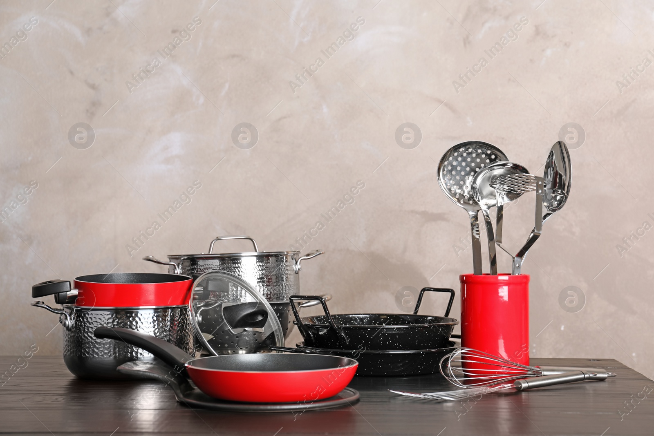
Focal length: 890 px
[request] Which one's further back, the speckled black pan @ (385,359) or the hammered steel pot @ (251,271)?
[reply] the hammered steel pot
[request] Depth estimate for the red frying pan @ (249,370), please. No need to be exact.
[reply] 4 feet
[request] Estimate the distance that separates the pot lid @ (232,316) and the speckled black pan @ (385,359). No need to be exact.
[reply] 1 foot
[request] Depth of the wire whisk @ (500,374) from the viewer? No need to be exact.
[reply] 4 feet
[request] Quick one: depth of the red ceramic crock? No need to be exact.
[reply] 4 feet
